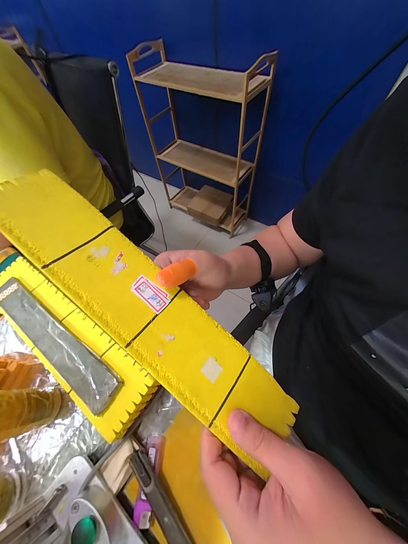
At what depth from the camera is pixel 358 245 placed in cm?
19.7

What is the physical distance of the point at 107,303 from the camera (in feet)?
0.532

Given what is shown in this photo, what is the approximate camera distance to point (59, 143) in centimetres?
46.5

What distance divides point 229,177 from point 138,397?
3.648 feet

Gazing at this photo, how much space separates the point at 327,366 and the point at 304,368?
33mm

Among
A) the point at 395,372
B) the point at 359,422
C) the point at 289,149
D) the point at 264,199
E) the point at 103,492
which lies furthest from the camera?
the point at 264,199

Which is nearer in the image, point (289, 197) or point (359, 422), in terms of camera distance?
point (359, 422)

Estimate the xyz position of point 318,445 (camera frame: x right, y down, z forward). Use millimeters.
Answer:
(159, 240, 258)

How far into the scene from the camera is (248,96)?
0.702 metres

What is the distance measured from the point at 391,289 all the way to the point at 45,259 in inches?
12.24

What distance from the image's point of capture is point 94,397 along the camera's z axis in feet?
0.747

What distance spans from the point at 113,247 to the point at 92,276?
34mm

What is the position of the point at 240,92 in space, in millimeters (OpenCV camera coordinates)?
(147, -721, 747)

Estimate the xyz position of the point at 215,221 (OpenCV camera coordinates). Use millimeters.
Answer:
(82, -365, 1343)

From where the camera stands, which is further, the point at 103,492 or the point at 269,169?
the point at 269,169

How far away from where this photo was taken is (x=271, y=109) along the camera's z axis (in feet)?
2.850

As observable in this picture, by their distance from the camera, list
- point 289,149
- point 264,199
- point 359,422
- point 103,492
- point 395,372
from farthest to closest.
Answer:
point 264,199 > point 289,149 > point 359,422 > point 103,492 > point 395,372

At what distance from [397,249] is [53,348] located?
16.57 inches

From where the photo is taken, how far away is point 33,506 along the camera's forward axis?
0.205 m

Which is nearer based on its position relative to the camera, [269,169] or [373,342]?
[373,342]

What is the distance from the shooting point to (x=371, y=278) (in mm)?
189

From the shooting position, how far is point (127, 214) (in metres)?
0.844

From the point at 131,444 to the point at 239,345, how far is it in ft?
0.652
